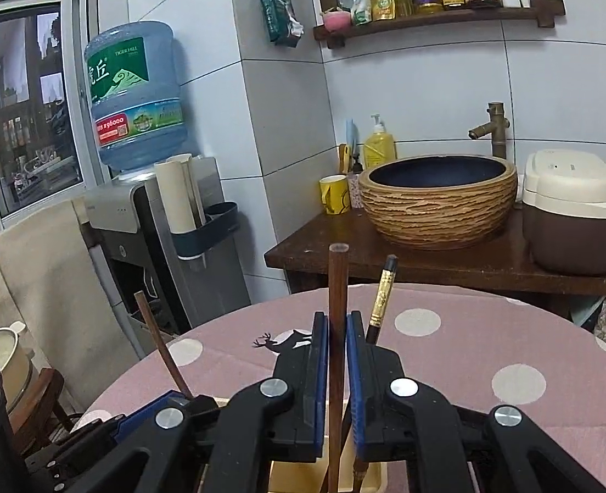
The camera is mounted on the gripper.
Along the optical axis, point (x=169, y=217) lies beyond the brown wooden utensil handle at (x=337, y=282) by 24 inches.
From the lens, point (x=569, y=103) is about 26 inches away.
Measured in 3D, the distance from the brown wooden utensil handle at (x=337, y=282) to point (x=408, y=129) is 38 inches.
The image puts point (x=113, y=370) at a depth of 38 inches.
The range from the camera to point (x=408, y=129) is 38 inches.
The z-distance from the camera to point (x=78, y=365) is 33 inches.
